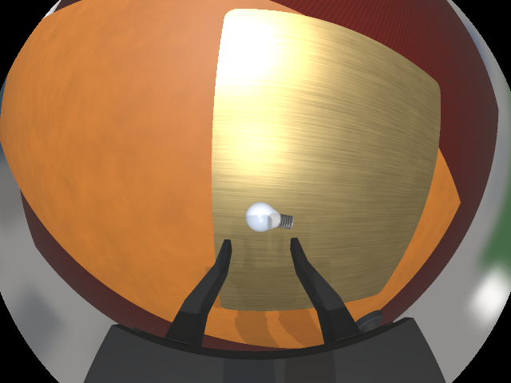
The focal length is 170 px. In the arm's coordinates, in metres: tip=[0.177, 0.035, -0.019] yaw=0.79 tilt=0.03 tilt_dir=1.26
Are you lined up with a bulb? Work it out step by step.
Bulb: pixel (267, 218)
Spot straight below the gripper: (259, 228)
Gap right in the image ≈ 0.006 m
Gap up in the image ≈ 0.011 m
Image right, in the arm's axes = (cos(yaw), sin(yaw)) = (cos(0.79), sin(0.79)) = (0.704, 0.710)
Image up, in the arm's axes = (-sin(yaw), cos(yaw)) = (-0.710, 0.704)
Move = gap right × image right + gap up × image up = 0.006 × (0.704, 0.710) + 0.011 × (-0.710, 0.704) = (-0.004, 0.012) m
Target = tip + move = (0.177, 0.035) + (-0.004, 0.012) = (0.173, 0.047) m
Length of the move = √((-0.004)² + 0.012²) = 0.013 m
Lined up (within 0.02 m)? 0.013 < 0.02, so yes
